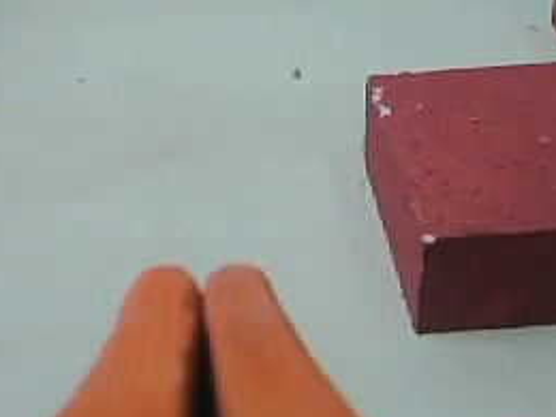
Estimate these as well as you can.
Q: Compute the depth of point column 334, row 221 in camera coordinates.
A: Somewhere near 19.5 inches.
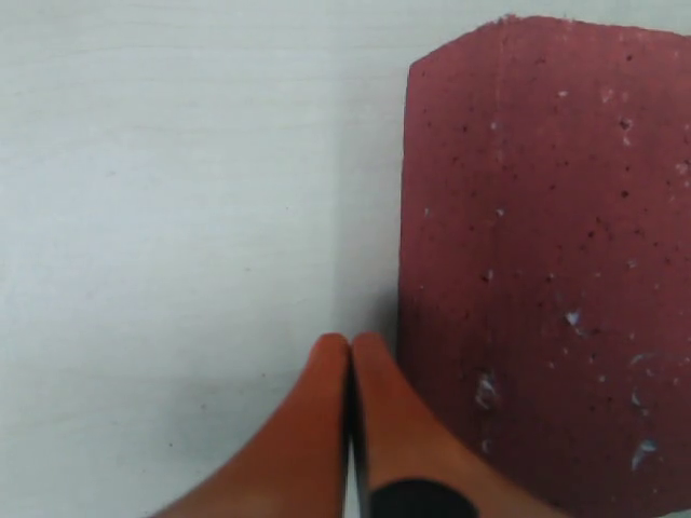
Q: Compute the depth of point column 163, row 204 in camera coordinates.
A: Somewhere near 5.5 inches.
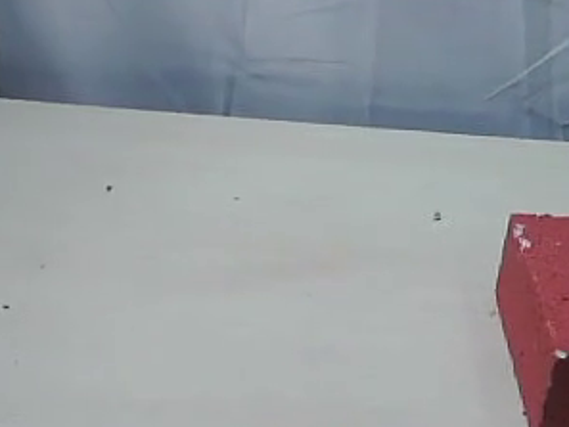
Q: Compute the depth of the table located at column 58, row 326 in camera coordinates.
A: Somewhere near 18.1 inches.
